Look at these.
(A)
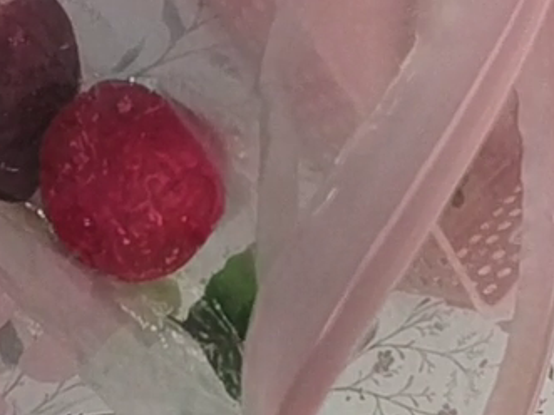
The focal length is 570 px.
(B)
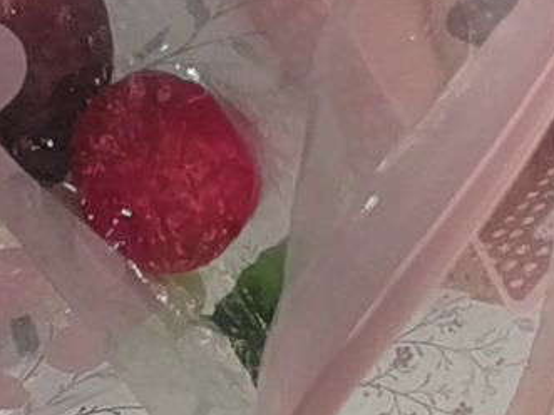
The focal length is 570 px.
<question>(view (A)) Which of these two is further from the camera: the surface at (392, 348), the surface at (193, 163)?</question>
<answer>The surface at (392, 348)</answer>
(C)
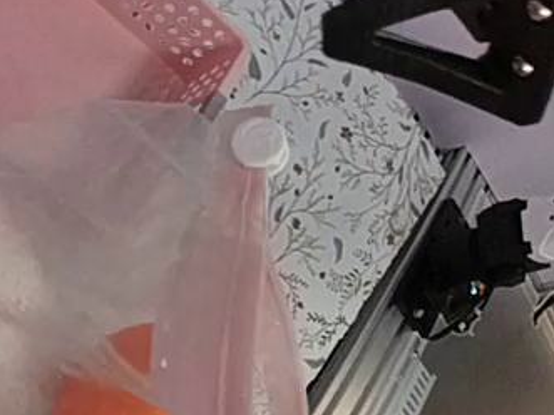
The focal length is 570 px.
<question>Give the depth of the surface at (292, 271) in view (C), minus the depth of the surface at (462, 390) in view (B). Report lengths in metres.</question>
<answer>0.161 m</answer>
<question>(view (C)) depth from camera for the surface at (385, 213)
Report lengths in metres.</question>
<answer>About 0.647 m</answer>
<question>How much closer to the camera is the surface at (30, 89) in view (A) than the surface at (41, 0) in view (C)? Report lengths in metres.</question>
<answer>0.217 m</answer>
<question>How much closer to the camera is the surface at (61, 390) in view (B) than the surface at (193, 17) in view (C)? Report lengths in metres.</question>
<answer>0.169 m</answer>
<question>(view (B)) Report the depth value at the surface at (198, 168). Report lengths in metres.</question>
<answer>About 0.185 m</answer>
